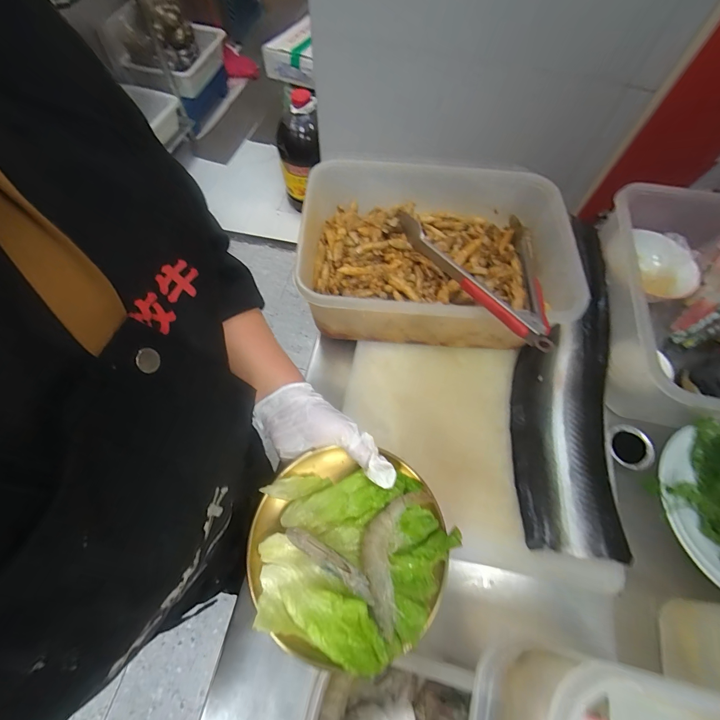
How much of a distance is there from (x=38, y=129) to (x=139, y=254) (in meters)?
0.061

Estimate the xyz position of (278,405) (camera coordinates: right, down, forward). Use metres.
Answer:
(-0.079, 0.044, 0.333)

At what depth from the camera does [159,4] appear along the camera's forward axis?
1715 mm

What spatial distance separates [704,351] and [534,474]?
33.7 cm

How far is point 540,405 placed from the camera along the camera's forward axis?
1.462 feet

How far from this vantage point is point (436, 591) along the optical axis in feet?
0.926

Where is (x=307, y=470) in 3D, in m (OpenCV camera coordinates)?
(-0.050, 0.105, 0.329)

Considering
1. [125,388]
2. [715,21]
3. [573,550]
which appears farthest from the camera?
[715,21]

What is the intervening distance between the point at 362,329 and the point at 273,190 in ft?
5.017

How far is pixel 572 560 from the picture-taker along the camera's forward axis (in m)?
0.378

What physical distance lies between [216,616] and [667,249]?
137.7 centimetres

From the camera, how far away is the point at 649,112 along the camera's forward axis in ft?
2.649

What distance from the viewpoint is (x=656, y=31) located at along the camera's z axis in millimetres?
794

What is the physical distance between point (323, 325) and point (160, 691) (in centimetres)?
119.8

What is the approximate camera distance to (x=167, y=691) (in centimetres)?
96.3

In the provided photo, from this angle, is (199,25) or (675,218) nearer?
(675,218)

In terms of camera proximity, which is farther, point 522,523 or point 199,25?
point 199,25

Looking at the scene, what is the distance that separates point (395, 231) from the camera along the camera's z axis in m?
0.535

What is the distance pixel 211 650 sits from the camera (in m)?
1.005

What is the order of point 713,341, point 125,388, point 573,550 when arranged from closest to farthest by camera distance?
point 125,388
point 573,550
point 713,341

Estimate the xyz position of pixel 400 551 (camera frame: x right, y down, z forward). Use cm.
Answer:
(3.5, 16.4, 29.7)

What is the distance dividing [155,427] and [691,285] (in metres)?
0.721

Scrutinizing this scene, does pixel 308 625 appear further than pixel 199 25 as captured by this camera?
No
